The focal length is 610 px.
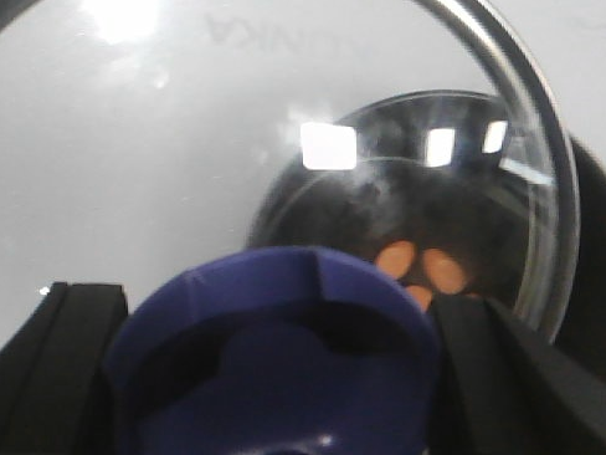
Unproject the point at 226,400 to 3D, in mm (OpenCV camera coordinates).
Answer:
(-12, 27, 96)

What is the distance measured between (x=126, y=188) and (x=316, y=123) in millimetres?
111

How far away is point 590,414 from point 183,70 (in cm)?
29.7

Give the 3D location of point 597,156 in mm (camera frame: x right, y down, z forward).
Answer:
(172, -42, 365)

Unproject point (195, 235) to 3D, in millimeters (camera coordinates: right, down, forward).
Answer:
(-58, 4, 328)

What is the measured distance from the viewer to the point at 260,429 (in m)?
0.097

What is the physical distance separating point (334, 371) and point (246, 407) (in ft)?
0.049

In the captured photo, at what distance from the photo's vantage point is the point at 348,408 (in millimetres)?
99

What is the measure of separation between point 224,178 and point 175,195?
2.8cm

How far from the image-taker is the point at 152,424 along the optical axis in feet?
0.314

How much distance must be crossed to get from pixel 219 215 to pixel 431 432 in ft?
0.797

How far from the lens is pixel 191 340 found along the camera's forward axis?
91 millimetres

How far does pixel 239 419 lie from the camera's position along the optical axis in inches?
3.80

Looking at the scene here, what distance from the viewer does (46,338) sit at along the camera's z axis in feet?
0.298

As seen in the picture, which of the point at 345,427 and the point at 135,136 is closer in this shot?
the point at 345,427

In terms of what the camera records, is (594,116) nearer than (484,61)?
No

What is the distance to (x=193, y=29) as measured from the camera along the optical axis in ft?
1.106

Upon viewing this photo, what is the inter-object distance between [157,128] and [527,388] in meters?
0.276

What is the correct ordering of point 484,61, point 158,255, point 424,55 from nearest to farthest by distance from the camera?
point 484,61
point 158,255
point 424,55

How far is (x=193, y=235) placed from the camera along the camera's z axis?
1.077 feet

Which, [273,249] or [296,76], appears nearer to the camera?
[273,249]

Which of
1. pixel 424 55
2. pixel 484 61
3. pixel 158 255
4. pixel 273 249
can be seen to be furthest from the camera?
pixel 424 55

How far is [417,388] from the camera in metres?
0.100
